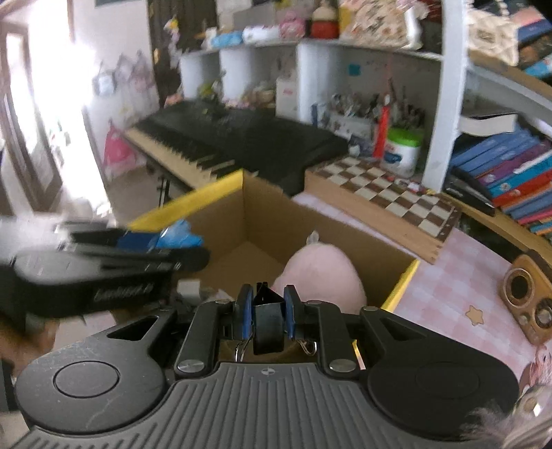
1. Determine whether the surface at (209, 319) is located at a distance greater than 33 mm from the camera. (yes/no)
yes
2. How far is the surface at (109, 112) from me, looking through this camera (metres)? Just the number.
1.820
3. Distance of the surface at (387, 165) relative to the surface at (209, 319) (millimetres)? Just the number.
573
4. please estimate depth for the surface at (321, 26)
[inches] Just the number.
18.6
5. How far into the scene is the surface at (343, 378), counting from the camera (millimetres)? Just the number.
52
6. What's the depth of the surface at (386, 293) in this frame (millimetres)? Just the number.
227
